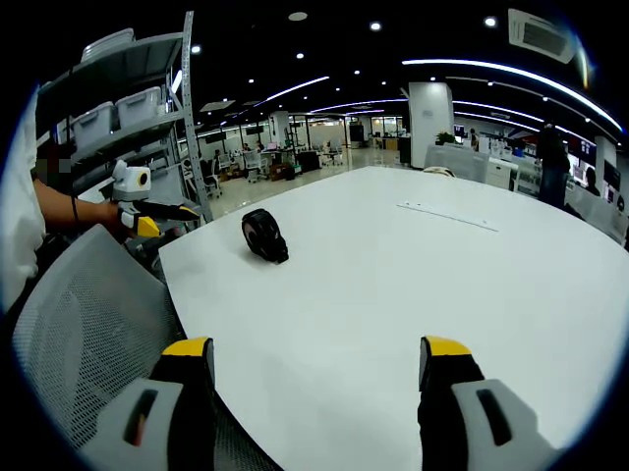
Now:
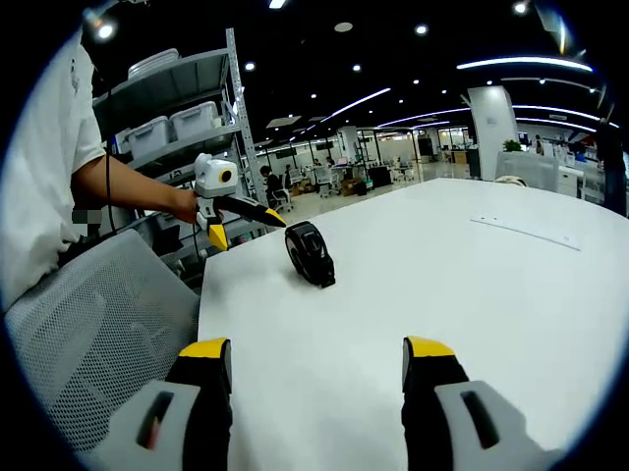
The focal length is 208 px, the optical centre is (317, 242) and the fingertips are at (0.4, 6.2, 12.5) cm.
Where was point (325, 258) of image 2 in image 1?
[279, 239]
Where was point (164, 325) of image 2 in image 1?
[133, 313]
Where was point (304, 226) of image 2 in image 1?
[260, 212]
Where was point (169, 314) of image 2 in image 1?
[136, 302]
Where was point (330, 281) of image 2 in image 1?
[285, 257]
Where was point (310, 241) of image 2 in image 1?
[267, 225]
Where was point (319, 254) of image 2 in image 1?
[274, 235]
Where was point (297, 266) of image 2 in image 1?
[253, 247]
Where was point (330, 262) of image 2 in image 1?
[283, 242]
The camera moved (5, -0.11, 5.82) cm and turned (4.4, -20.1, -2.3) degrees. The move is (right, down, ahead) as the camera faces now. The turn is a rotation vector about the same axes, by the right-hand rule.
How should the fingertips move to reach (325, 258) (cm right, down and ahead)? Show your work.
Same point in image 1: (279, 239)
Lens distortion: small
Corrected for the turn = (279, 239) rotated by (-4.4, 20.1, 2.3) degrees = (353, 255)
Shift in x = 353 − 325 = 28 px
Pixels from centre = 353 − 317 = 36 px
Depth = (focal length × move right − pixels from centre × move ahead) ÷ shift = (208 × 5 − 36 × 5.82) ÷ 28 = (1040 − 209.52) ÷ 28 = 830.48 ÷ 28 = 29.7 cm
Right of the camera = (x − centre x) × depth ÷ focal length = (325 − 317) × 29.7 ÷ 208 = 1.1 cm
Down from the camera = (y − centre y) × depth ÷ focal length = (258 − 242) × 29.7 ÷ 208 = 2.3 cm
From the fingertips = (right, down, depth) − fingertips = (1.1, 2.3, 29.7) − (0.4, 6.2, 12.5) = (0.7, -3.9, 17.2) cm
Is that point where the fingertips would close? no
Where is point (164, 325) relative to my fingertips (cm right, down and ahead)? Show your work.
Same point in image 1: (133, 313)
Lens distortion: too large to triangulate
Depth ≈ 21.4 cm
Right of the camera ≈ -21.2 cm
Down from the camera ≈ 11.5 cm
From the fingertips = (right, down, depth) − fingertips = (-21.2, 11.5, 21.4) − (0.4, 6.2, 12.5) = (-21.6, 5.3, 8.9) cm
Is that point where the fingertips would close? no
